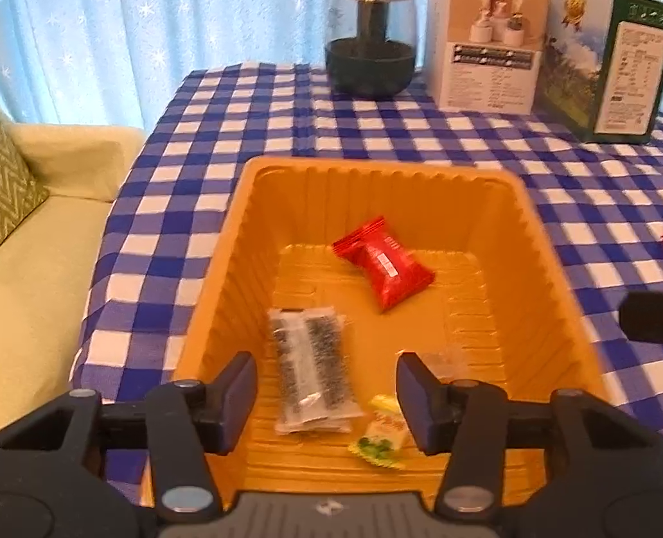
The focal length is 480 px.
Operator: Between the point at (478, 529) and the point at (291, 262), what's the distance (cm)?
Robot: approximately 31.9 cm
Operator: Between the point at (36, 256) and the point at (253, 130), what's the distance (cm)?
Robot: approximately 62.5 cm
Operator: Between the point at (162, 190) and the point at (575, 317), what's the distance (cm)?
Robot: approximately 36.5 cm
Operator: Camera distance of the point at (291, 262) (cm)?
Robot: approximately 36.6 cm
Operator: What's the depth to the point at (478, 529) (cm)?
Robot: approximately 5.3 cm
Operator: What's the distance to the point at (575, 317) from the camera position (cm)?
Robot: approximately 24.3 cm
